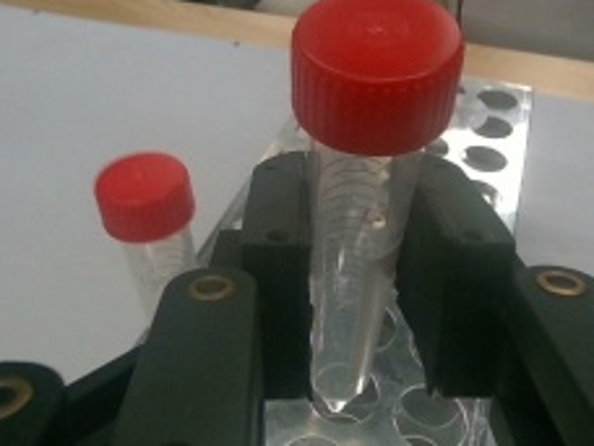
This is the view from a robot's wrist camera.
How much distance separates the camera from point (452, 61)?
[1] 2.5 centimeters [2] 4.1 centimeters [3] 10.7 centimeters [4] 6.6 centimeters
4
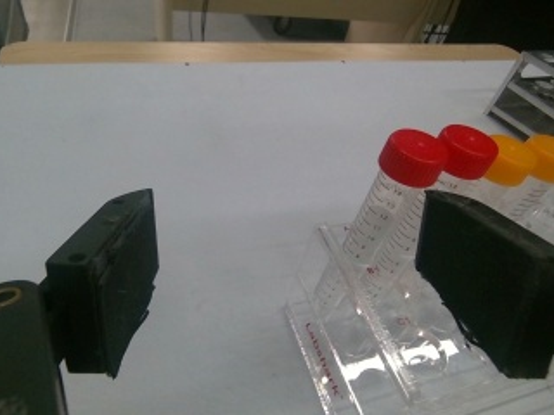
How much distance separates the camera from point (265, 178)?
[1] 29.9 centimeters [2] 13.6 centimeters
1
